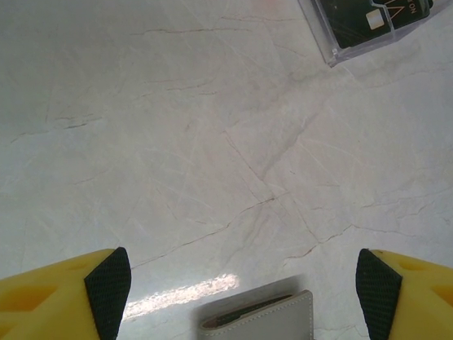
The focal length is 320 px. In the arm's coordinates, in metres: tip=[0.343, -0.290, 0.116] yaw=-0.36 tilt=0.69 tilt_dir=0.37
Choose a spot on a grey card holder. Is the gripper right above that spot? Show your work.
Grey card holder: at (283, 317)
Going straight down, the gripper lands at: (149, 208)
Error right in the picture ≈ 0.084 m
Error up in the picture ≈ -0.082 m
Picture right, in the arm's axes = (cos(yaw), sin(yaw)) = (cos(-0.36), sin(-0.36)) = (0.936, -0.352)
Picture up, in the arm's axes = (-sin(yaw), cos(yaw)) = (0.352, 0.936)
Move = error right × picture right + error up × picture up = 0.084 × (0.936, -0.352) + (-0.082) × (0.352, 0.936) = (0.050, -0.106) m
New position = tip + move = (0.343, -0.290) + (0.050, -0.106) = (0.393, -0.396) m
Distance to move = √(0.050² + (-0.106)²) = 0.117 m
Lined up (within 0.02 m)? 0.117 ≥ 0.02, so no
